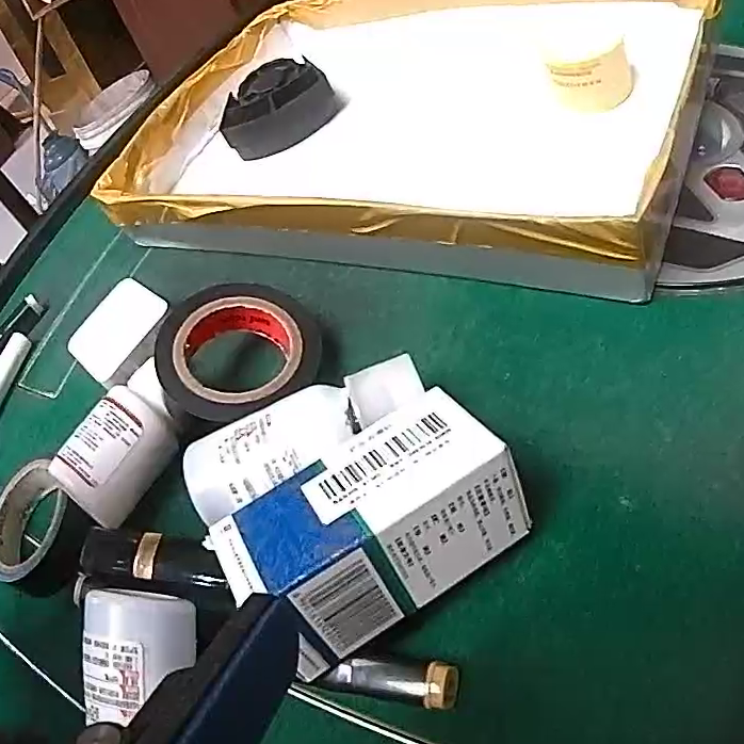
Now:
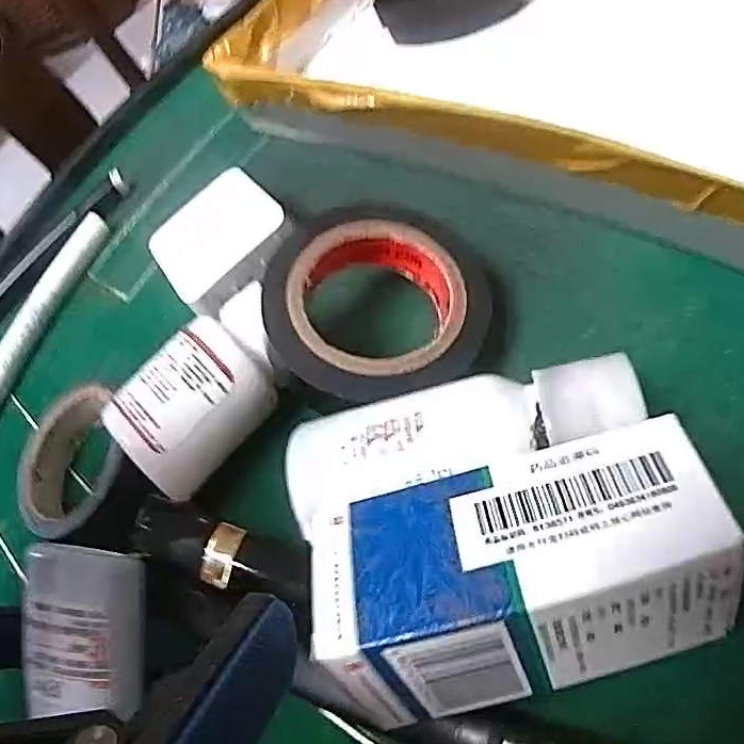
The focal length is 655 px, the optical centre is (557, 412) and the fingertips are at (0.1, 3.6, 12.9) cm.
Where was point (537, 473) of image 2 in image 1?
[355, 451]
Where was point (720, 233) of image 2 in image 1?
[480, 258]
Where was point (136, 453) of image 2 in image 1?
[77, 491]
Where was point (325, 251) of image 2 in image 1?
[196, 322]
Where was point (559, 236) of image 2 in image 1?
[374, 288]
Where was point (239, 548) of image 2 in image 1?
[158, 548]
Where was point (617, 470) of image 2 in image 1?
[408, 431]
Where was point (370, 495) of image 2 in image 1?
[248, 501]
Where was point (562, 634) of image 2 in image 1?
[405, 551]
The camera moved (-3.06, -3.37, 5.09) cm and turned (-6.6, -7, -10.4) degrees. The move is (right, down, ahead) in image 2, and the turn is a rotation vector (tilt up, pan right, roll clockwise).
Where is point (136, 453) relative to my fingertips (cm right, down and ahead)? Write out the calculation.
Same point in image 1: (77, 491)
Lens distortion: too large to triangulate
Estimated depth ≈ 14.6 cm
Right of the camera ≈ -11.0 cm
Down from the camera ≈ 1.1 cm
From the fingertips = (right, down, depth) − fingertips = (-11.0, 1.1, 14.6) − (0.1, 3.6, 12.9) = (-11.1, -2.5, 1.7) cm
Is that point where the fingertips would close? no
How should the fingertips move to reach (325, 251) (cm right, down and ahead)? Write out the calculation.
Same point in image 1: (196, 322)
Lens distortion: too large to triangulate
Estimated depth ≈ 16.4 cm
Right of the camera ≈ -6.2 cm
Down from the camera ≈ -4.3 cm
From the fingertips = (right, down, depth) − fingertips = (-6.2, -4.3, 16.4) − (0.1, 3.6, 12.9) = (-6.3, -7.9, 3.5) cm
Is that point where the fingertips would close? no
